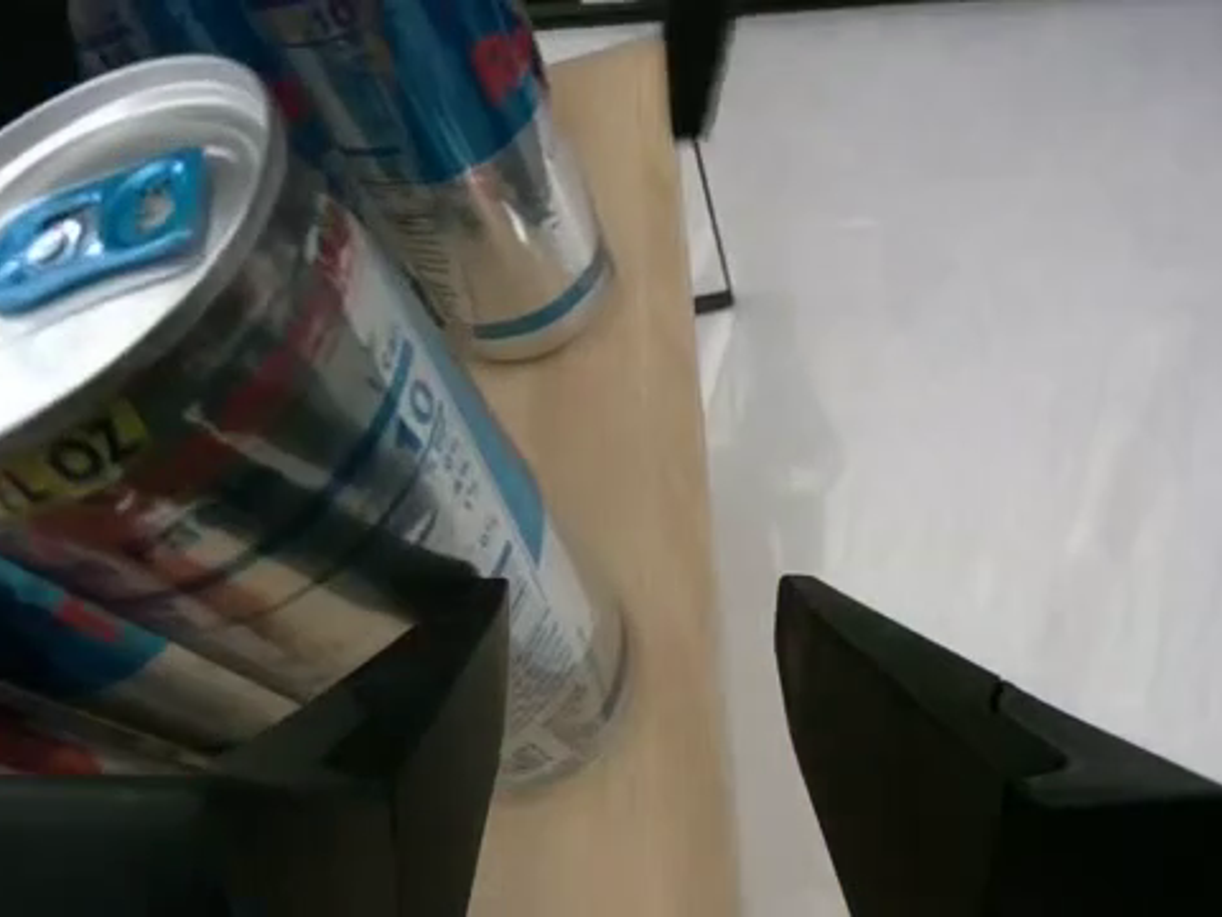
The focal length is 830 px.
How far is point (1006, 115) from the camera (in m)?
0.421
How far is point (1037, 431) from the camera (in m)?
0.331
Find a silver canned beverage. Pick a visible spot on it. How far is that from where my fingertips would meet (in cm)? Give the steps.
Where the fingertips would meet: pixel (636, 611), depth ≈ 11.0 cm
Silver canned beverage: pixel (176, 406), depth ≈ 6.9 cm
Forward = object depth - fingertip depth = 6.9 - 11.0 = -4.1 cm
Right of the fingertips ≈ -4.2 cm
Down from the fingertips ≈ -2.4 cm
Distance = √(forward² + right² + down²) = √((-4.1)² + (-4.2)² + (-2.4)²) = 6.3 cm
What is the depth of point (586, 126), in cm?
28.0
